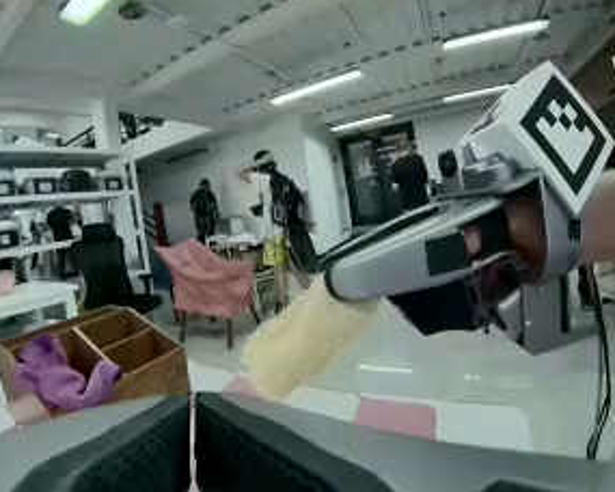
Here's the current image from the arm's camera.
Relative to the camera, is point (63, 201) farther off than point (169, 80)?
No.
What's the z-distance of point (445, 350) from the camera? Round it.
2.2 meters.
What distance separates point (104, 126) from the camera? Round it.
3.0 meters.
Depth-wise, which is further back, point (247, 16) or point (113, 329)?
Point (247, 16).
